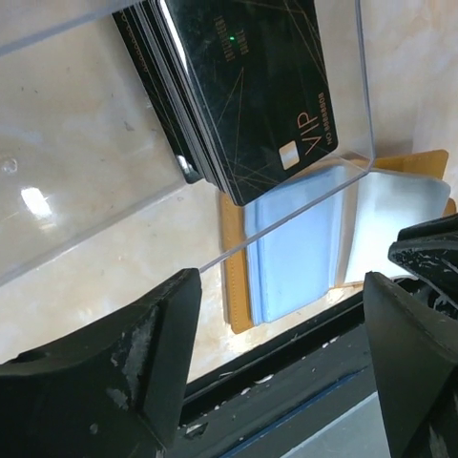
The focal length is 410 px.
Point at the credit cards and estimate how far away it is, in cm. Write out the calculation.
Pixel: (249, 95)
Edges: (160, 118), (321, 45)
Size in the image = sqrt((321 - 160)^2 + (118 - 45)^2) = 177 px
True size ≈ 7.3 cm
Depth = focal length * true size / size in the image = 410 * 7.3 / 177 = 16.9 cm
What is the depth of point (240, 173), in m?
0.17
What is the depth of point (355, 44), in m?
0.22
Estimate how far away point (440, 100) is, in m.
0.28
